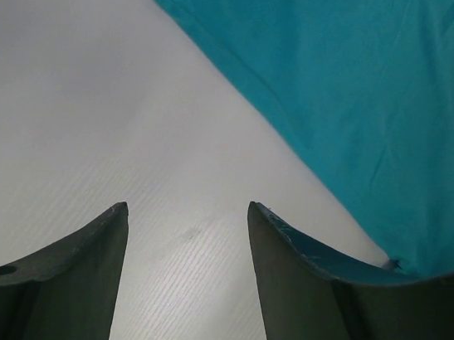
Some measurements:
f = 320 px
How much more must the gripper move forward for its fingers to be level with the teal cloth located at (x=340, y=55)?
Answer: 18.6 centimeters
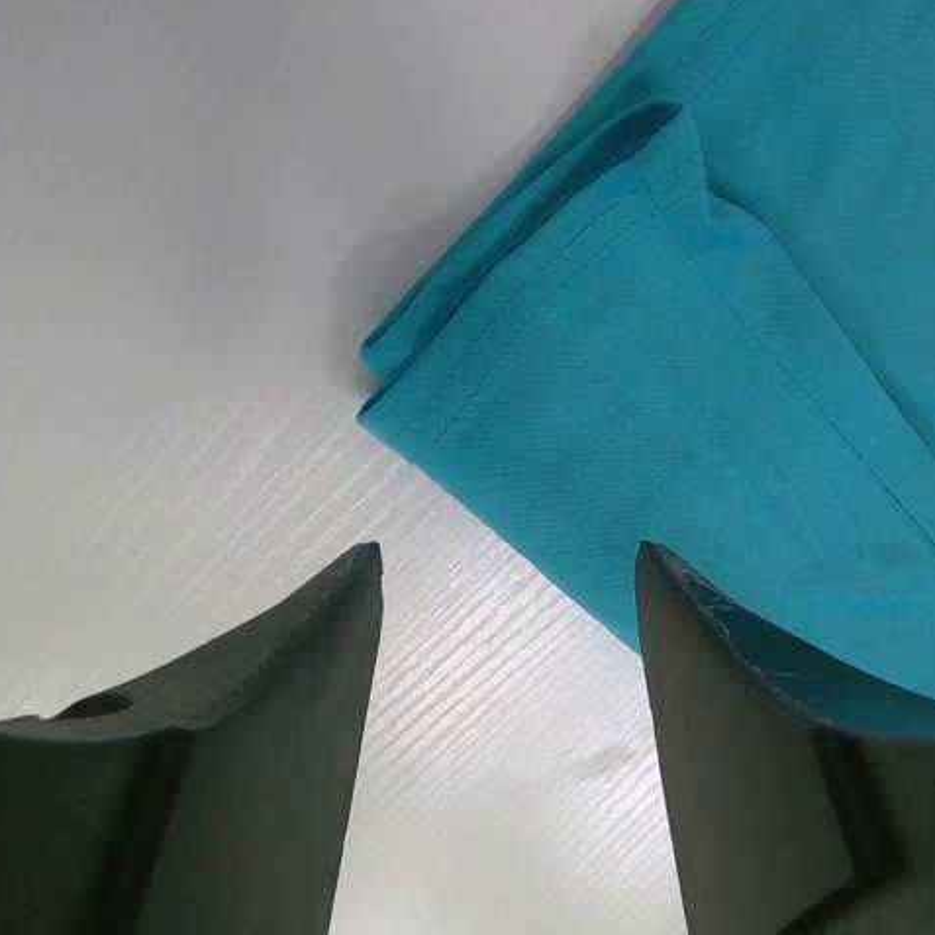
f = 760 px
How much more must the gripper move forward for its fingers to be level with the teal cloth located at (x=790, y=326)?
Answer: 7.6 centimeters
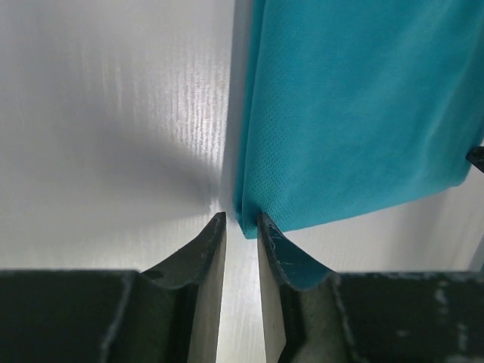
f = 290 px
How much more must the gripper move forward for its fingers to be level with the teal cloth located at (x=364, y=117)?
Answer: 5.6 centimeters
